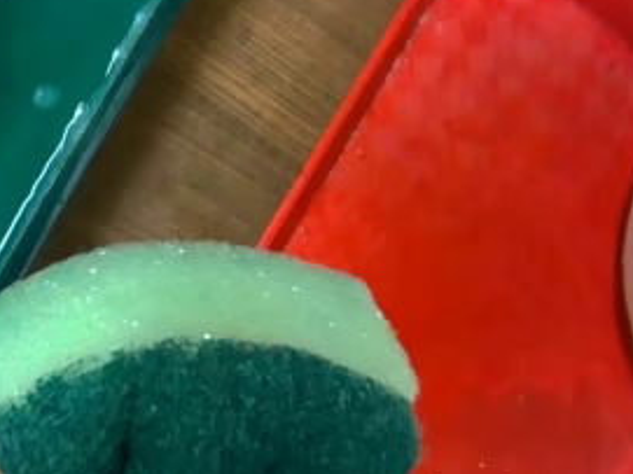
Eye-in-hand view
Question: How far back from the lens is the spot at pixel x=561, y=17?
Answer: Roughly 353 mm from the viewpoint.

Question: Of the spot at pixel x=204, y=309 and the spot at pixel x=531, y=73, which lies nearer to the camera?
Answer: The closer one is the spot at pixel x=204, y=309.

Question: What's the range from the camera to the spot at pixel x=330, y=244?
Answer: Depth: 305 mm.

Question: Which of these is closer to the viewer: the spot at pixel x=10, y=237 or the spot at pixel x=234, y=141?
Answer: The spot at pixel x=10, y=237 is nearer.

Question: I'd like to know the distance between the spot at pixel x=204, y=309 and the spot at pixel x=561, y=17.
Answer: Just about 313 mm.

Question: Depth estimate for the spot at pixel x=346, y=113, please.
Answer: 298 mm from the camera.

